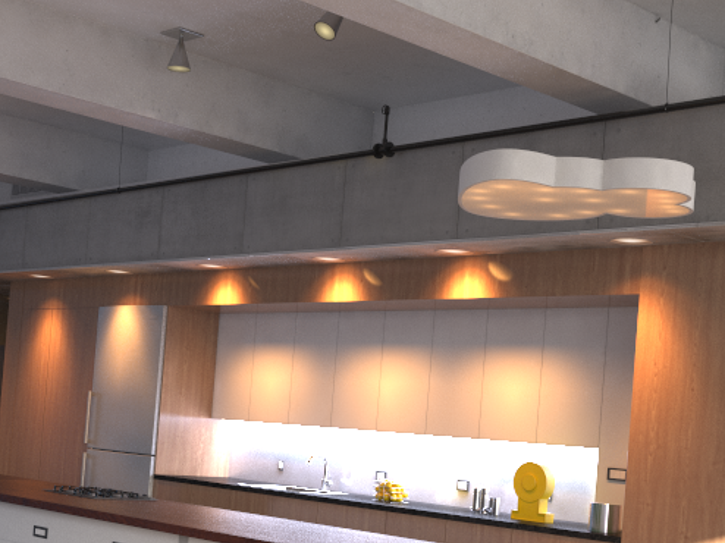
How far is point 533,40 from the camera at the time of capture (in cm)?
672

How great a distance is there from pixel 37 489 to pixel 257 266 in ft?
7.91

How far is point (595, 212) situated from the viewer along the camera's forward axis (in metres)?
6.31

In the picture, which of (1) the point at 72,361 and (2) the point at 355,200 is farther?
(1) the point at 72,361

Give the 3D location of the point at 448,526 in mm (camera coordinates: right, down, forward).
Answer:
(553, 1635, 8275)

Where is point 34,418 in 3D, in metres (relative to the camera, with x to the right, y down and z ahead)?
(-3.05, 1.37, 11.89)

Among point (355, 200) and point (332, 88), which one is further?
point (332, 88)

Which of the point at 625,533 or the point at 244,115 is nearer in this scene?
the point at 625,533

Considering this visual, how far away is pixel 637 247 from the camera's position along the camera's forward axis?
762 centimetres

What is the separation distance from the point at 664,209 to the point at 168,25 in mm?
3618

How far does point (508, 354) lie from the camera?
29.0 feet

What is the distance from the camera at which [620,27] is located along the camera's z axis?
7.27m

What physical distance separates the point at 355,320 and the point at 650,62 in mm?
3301

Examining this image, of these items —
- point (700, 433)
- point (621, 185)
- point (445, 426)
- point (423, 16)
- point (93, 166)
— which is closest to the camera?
point (621, 185)

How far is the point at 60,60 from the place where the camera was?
812 centimetres

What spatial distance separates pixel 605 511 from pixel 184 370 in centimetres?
431

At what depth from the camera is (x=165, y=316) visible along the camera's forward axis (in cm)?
1067

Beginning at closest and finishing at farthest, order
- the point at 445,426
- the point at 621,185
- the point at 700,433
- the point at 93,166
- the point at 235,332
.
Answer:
1. the point at 621,185
2. the point at 700,433
3. the point at 445,426
4. the point at 235,332
5. the point at 93,166

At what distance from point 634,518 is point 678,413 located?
0.65 meters

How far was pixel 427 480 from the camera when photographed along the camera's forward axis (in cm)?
948

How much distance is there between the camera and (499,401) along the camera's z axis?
883 cm

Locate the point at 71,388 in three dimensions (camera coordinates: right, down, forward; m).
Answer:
(-2.62, 1.04, 11.53)

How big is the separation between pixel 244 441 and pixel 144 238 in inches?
78.6
